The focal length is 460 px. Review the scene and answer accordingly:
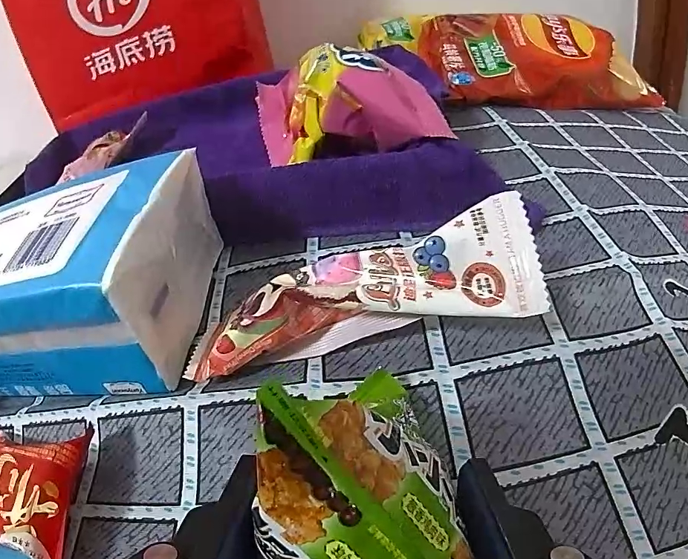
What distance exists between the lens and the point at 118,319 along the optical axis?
129mm

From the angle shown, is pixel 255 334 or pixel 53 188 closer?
pixel 255 334

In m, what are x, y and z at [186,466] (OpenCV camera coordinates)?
(-0.051, 0.058, 0.131)

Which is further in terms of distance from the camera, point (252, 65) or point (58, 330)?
point (252, 65)

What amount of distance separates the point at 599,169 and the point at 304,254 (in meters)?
0.179

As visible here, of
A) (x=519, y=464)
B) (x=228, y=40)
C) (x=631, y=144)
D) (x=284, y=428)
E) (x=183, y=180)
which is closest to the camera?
(x=284, y=428)

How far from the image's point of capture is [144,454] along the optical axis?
0.447ft

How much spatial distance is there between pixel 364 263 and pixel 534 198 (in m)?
0.118

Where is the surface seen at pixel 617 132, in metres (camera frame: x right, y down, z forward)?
(0.195, -0.116, 0.280)

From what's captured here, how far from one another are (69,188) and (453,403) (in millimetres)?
184

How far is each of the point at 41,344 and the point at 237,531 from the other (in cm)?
11.2

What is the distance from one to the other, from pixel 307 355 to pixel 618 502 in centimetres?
11.2

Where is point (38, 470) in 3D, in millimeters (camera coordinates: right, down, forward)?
(-102, 58, 116)

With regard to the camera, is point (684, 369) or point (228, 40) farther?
point (228, 40)

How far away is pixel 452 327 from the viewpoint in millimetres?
159

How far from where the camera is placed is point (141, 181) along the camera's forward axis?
16.3cm

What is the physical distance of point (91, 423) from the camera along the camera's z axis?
0.147 meters

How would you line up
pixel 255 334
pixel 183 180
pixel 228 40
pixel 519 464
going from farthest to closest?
pixel 228 40, pixel 183 180, pixel 255 334, pixel 519 464

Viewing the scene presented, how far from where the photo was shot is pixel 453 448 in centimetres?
12.4

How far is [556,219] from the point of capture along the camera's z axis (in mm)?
199

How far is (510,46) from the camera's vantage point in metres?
0.313

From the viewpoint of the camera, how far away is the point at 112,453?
13.7 cm

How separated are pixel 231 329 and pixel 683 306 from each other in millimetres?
175
